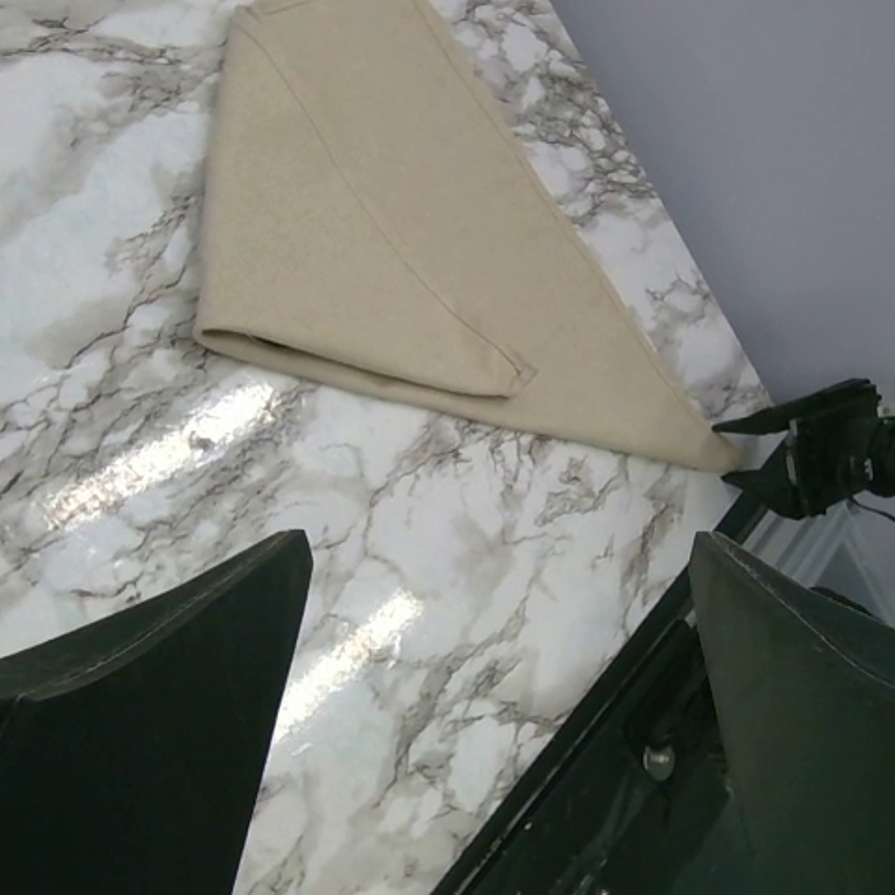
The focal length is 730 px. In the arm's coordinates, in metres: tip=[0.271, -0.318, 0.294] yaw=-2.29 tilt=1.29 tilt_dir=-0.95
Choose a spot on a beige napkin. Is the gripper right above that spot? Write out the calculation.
Beige napkin: pixel (394, 260)
Spot straight below the gripper: (173, 643)
Error right in the image ≈ 0.098 m
Error up in the image ≈ 0.252 m
Image right, in the arm's axes = (cos(yaw), sin(yaw)) = (cos(-2.29), sin(-2.29)) = (-0.659, -0.752)
Image up, in the arm's axes = (-sin(yaw), cos(yaw)) = (0.752, -0.659)
Move = error right · image right + error up · image up = 0.098 · (-0.659, -0.752) + 0.252 · (0.752, -0.659) = (0.125, -0.240) m
Goal = tip + move = (0.271, -0.318) + (0.125, -0.240) = (0.396, -0.558) m
Distance to move = √(0.125² + (-0.240)²) = 0.271 m
Lined up (within 0.02 m)? 0.271 ≥ 0.02, so no
